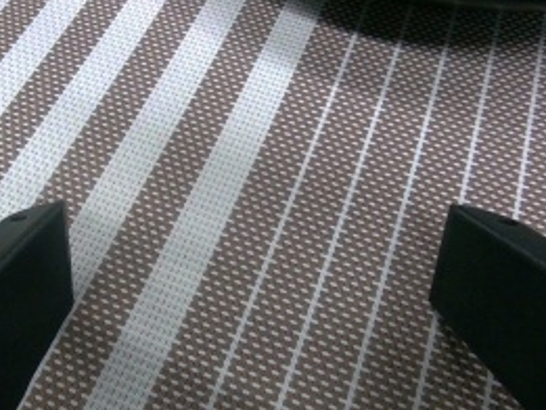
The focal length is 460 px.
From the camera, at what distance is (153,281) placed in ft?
0.327

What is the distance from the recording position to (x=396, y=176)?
11.9 centimetres

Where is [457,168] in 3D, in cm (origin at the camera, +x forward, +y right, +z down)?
(12.2, 4.5, -0.9)

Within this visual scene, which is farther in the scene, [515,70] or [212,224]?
[515,70]

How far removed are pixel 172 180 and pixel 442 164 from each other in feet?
0.223

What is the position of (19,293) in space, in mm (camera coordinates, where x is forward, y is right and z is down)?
(66, -39, 14)

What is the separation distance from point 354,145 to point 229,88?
0.037 meters

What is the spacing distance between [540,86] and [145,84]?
109 millimetres

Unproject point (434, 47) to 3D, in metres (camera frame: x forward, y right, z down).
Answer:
(0.139, 0.046, -0.046)

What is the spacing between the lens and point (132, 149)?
0.372 ft

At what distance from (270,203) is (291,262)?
0.015 m

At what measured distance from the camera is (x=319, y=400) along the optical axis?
3.69 inches

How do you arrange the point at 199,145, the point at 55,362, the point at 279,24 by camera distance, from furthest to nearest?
the point at 279,24
the point at 199,145
the point at 55,362

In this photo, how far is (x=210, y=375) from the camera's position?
0.093m

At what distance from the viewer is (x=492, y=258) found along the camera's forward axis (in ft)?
0.259

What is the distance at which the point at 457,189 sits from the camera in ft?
0.391

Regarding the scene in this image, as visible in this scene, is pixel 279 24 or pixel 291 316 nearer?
pixel 291 316

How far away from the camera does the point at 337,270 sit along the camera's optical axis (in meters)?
0.106

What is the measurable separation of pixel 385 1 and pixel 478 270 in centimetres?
9.7

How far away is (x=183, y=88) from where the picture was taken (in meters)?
0.123

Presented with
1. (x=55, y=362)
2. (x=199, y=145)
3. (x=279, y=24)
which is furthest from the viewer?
(x=279, y=24)

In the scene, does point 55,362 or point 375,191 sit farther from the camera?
point 375,191
